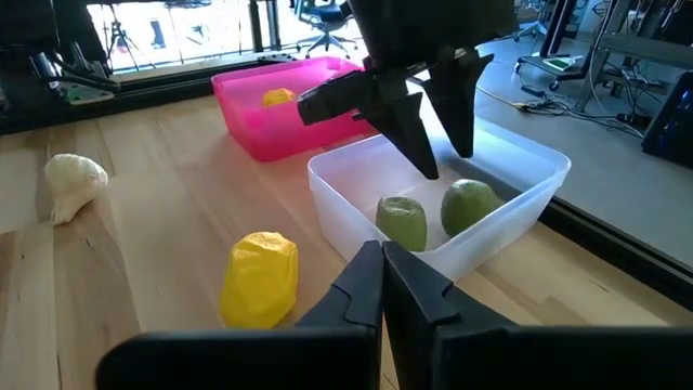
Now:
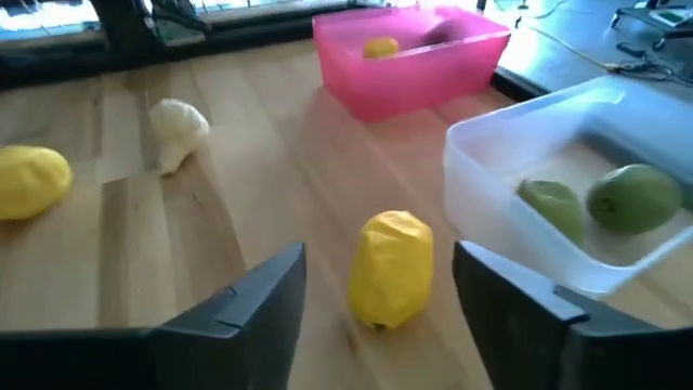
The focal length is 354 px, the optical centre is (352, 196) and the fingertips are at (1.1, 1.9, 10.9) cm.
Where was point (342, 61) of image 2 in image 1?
[237, 111]
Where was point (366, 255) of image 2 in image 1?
[231, 269]
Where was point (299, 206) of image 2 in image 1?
[192, 240]
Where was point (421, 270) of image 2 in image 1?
[280, 277]
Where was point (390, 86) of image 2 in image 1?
[281, 130]
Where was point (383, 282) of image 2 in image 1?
[244, 289]
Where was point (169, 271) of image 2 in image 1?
[52, 314]
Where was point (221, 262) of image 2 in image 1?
[109, 302]
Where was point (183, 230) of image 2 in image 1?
[72, 273]
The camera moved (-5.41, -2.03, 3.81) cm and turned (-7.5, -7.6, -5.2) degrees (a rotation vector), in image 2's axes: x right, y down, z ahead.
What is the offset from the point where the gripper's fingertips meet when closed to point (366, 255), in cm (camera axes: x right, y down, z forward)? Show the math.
Same point in image 1: (231, 269)
Lens distortion: small
Without the rotation = (231, 269) rotated by (7.5, 7.6, 5.2) degrees = (279, 211)
Parallax in x = 279 - 366 = -87 px
Pixels from centre = 279 - 352 = -73 px
Depth = (focal length * move right - pixels from centre * move ahead) / parallax = (354 * (-5.41) - (-73) * 3.81) / (-87) = (-1915.14 - (-278.13)) / (-87) = -1637.01 / (-87) = 18.8 cm
Right of the camera = (x - centre x) * depth / focal length = (366 - 352) * 18.8 / 354 = 0.7 cm
Down from the camera = (y - centre y) * depth / focal length = (255 - 196) * 18.8 / 354 = 3.1 cm
Offset = (right, down, depth) - fingertips = (0.7, 3.1, 18.8) - (1.1, 1.9, 10.9) = (-0.4, 1.2, 7.9) cm
Between the fingers? no
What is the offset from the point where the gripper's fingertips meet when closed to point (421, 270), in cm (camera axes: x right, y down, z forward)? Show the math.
Same point in image 1: (280, 277)
Lens distortion: small
Without the rotation = (280, 277) rotated by (7.5, 7.6, 5.2) degrees = (324, 224)
Parallax in x = 324 - 421 = -97 px
Pixels from centre = 324 - 352 = -28 px
Depth = (focal length * move right - pixels from centre * move ahead) / parallax = (354 * (-5.41) - (-28) * 3.81) / (-97) = (-1915.14 - (-106.68)) / (-97) = -1808.46 / (-97) = 18.6 cm
Right of the camera = (x - centre x) * depth / focal length = (421 - 352) * 18.6 / 354 = 3.6 cm
Down from the camera = (y - centre y) * depth / focal length = (270 - 196) * 18.6 / 354 = 3.9 cm
Offset = (right, down, depth) - fingertips = (3.6, 3.9, 18.6) - (1.1, 1.9, 10.9) = (2.5, 2.0, 7.7) cm
Between the fingers? no
